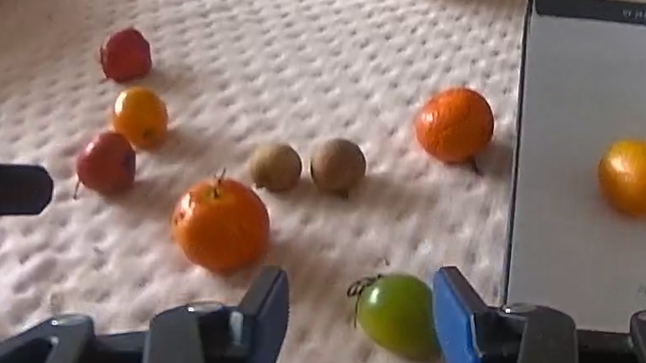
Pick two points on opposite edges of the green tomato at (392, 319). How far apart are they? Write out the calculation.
Actual span ≈ 3.0 cm
Opposite edges: (387, 274), (397, 357)
Apparent span = √((397 − 387)² + (357 − 274)²) = 84 px
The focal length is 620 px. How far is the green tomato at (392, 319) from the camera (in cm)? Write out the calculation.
Distance from the camera = focal length × actual span / apparent span = 620 × 3.0 / 84 = 22.1 cm
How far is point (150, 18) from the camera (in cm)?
47.7
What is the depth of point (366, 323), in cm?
21.2
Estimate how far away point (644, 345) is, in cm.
7.8
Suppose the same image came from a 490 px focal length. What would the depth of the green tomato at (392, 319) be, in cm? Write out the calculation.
Distance from the camera = focal length × actual span / apparent span = 490 × 3.0 / 84 = 17.5 cm
